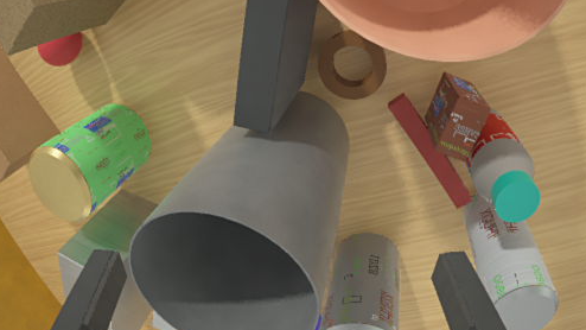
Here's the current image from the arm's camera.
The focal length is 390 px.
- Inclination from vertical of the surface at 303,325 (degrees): 0
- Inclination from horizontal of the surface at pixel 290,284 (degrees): 90
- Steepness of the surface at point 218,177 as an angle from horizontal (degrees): 90
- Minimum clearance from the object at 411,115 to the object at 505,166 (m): 0.014
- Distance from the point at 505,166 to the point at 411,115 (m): 0.098
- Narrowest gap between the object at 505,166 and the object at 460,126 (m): 0.004
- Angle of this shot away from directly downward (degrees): 30
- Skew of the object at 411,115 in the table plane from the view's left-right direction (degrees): 50
